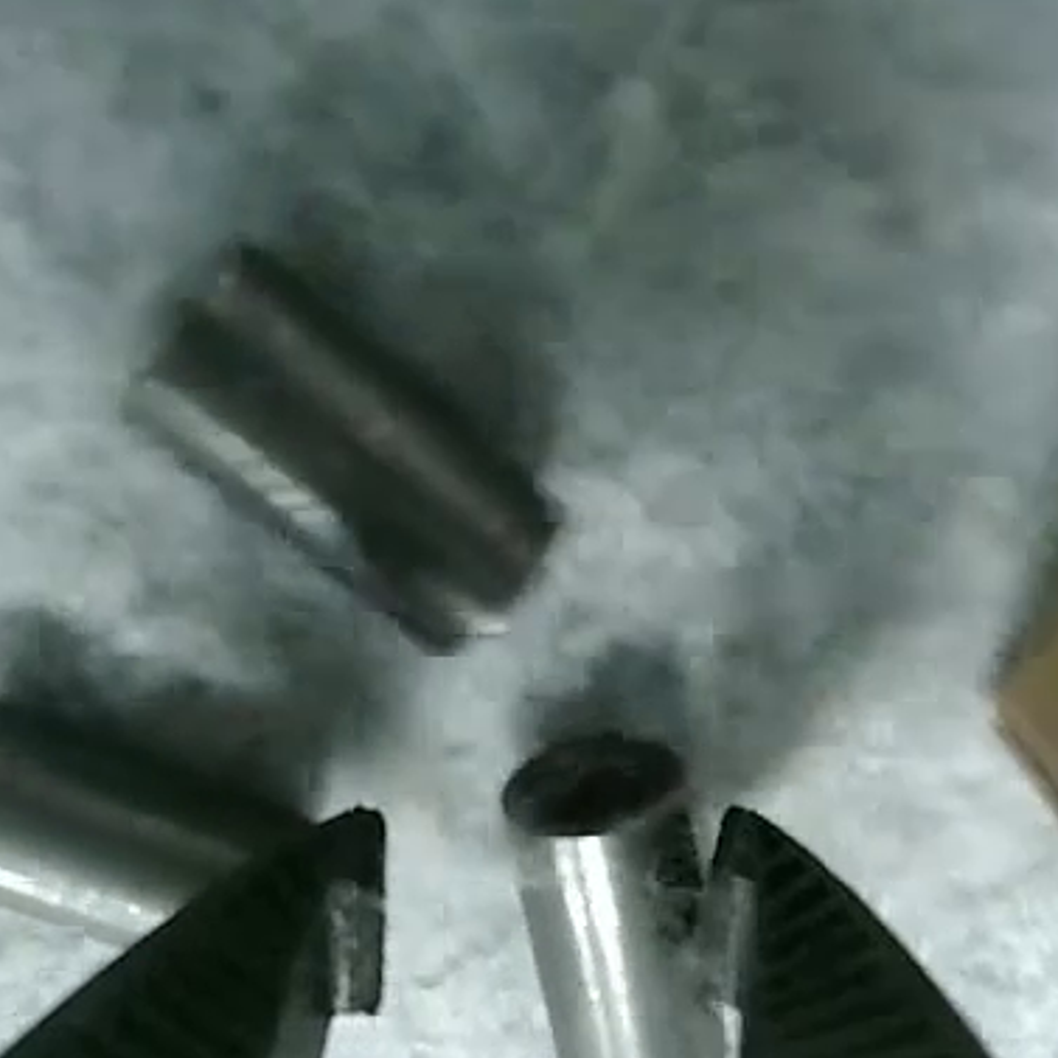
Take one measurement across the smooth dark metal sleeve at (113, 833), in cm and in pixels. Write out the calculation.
Actual span ≈ 1.7 cm
Endpoints: (78, 926), (144, 753)
Span in the image = √((144 − 78)² + (926 − 753)²) = 185 px
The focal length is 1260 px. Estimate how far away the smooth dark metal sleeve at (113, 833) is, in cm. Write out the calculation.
Distance from the camera = focal length × actual span ÷ span in the image = 1260 × 1.7 ÷ 185 = 11.6 cm
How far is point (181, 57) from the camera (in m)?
0.10
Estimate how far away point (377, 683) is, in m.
0.12
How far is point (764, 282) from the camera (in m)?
0.11
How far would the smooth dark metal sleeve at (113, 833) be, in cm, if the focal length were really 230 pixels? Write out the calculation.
Distance from the camera = focal length × actual span ÷ span in the image = 230 × 1.7 ÷ 185 = 2.1 cm
